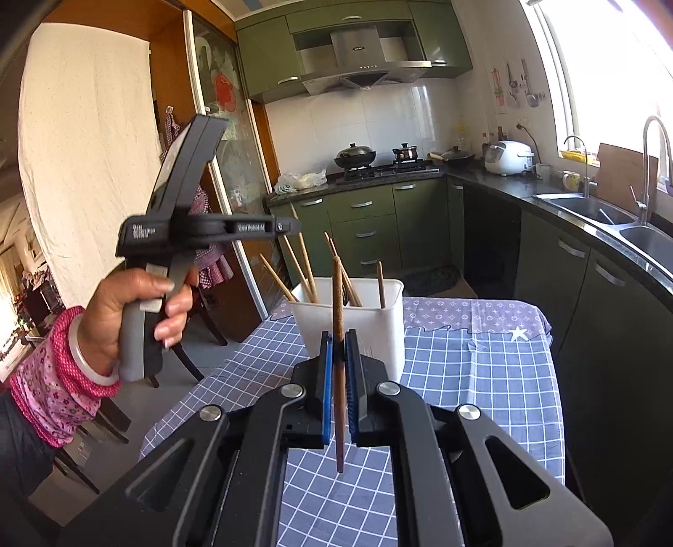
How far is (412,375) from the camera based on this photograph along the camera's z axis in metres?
0.37

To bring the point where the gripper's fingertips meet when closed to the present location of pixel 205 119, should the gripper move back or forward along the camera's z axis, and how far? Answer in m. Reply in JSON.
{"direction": "forward", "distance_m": 0.024}

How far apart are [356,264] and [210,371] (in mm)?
1318

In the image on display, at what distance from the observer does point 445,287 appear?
175.3 centimetres

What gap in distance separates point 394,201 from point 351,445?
1.67 metres

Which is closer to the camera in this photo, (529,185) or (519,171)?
(529,185)

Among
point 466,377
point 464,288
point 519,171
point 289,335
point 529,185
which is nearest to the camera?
point 466,377

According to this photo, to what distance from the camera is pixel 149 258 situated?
16.1 cm

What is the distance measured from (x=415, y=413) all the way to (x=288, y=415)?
0.118ft

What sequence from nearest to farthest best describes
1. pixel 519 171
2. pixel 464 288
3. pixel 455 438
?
pixel 455 438, pixel 519 171, pixel 464 288

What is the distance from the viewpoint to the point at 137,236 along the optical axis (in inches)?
5.41

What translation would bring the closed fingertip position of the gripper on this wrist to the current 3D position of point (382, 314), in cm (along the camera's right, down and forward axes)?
(5.1, 0.4, 14.8)

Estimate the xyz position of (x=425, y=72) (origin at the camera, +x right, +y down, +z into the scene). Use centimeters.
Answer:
(72.9, -164.8, 150.2)

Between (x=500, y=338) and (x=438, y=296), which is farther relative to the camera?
(x=438, y=296)

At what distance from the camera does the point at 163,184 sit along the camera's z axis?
154mm

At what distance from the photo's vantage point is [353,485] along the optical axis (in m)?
0.23

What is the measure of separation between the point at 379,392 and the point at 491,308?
0.48m

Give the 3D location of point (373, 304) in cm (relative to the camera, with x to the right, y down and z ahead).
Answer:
(5.2, 3.5, 33.9)

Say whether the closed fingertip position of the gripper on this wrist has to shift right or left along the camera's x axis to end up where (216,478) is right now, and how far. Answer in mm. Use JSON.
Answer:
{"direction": "left", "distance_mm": 30}

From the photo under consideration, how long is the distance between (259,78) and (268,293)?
1602mm

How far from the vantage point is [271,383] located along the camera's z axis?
412mm

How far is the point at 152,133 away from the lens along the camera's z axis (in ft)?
3.18

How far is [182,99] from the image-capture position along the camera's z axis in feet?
3.10

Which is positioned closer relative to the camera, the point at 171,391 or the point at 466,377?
the point at 466,377

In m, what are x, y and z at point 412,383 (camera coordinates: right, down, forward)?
(0.117, 0.159, 0.356)

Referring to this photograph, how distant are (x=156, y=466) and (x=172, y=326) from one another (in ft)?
0.55

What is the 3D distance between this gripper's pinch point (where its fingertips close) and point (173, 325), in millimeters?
145
